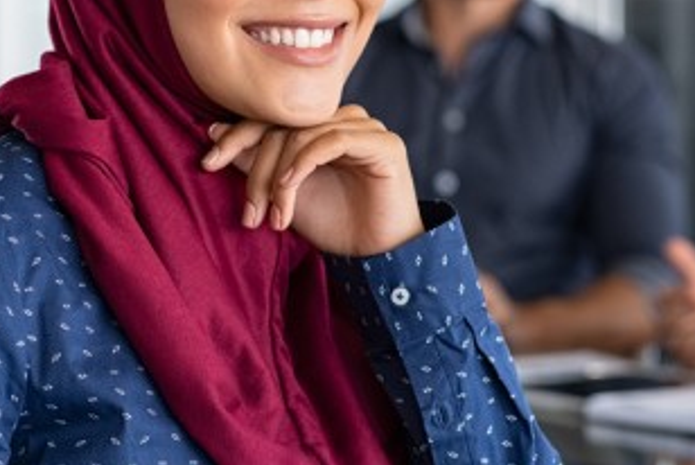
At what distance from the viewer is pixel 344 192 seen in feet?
4.12

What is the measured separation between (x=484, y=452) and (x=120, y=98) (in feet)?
1.02

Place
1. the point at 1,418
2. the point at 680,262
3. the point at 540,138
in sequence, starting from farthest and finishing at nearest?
1. the point at 540,138
2. the point at 680,262
3. the point at 1,418

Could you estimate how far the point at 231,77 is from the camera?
120 cm

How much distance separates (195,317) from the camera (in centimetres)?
120

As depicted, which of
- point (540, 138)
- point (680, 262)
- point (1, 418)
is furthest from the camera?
point (540, 138)

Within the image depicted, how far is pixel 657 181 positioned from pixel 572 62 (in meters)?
0.25

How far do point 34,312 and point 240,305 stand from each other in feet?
0.44

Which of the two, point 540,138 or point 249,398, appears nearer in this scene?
point 249,398

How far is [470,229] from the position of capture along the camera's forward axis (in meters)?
3.32

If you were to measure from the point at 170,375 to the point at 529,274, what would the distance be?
2.19m

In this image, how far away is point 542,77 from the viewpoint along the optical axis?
134 inches

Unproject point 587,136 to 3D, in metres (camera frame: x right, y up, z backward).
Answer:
(0.39, 0.16, -3.37)

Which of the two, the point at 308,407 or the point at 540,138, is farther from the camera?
the point at 540,138

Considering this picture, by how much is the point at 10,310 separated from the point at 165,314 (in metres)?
0.09

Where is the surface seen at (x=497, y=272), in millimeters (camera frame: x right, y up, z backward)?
(242, -63, -3313)

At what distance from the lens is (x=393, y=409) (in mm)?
1301

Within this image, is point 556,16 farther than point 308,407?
Yes

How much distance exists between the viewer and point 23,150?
47.1 inches

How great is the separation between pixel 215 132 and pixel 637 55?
234cm

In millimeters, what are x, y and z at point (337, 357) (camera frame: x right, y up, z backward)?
(-6, -78, -1279)

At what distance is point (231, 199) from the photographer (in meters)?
1.24

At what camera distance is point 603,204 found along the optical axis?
10.9 feet
